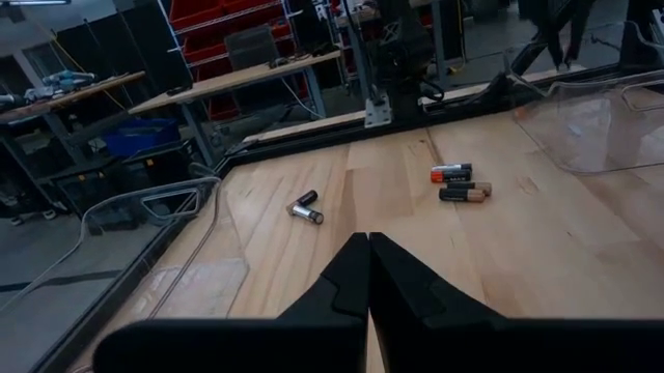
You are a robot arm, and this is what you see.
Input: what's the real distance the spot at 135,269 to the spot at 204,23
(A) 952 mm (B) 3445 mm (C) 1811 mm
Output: B
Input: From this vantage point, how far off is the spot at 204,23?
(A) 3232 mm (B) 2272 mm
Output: A
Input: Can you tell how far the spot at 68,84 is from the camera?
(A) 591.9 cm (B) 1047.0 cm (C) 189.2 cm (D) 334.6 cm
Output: D
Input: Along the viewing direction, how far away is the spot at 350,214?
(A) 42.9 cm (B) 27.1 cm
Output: A
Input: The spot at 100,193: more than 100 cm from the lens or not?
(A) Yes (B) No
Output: A
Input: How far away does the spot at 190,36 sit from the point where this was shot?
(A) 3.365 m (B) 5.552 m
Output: A
